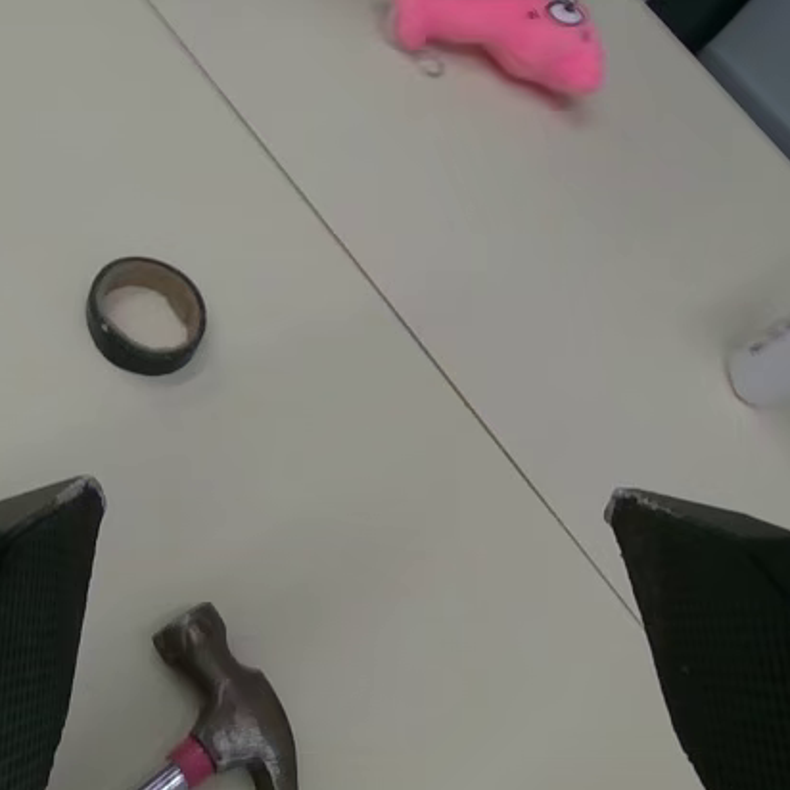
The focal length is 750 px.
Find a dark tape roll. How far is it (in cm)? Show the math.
Position in the image: (131, 271)
Edges: (89, 298), (202, 335)
Apparent size = √((202 - 89)² + (335 - 298)²) = 119 px
Physical size ≈ 4.0 cm
Depth = focal length · physical size / apparent size = 750 · 4.0 / 119 = 25.2 cm
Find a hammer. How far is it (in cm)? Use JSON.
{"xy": [240, 731], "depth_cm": 20.6}
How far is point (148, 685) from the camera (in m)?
0.21
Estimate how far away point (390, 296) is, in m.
0.32
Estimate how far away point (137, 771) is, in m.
0.20
